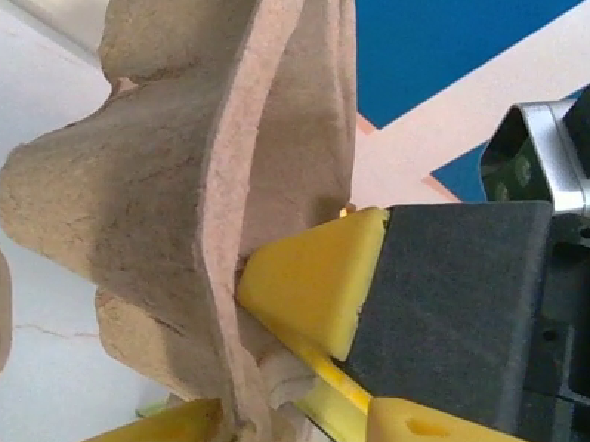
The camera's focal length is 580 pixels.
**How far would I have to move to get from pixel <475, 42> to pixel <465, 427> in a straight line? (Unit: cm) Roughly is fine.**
65

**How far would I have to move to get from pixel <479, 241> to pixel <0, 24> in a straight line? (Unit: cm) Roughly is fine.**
53

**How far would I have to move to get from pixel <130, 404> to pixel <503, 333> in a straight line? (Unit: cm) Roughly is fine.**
39

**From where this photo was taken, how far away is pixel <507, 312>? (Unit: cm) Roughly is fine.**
11

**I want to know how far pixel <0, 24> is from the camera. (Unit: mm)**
513

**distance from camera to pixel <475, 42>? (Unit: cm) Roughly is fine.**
66

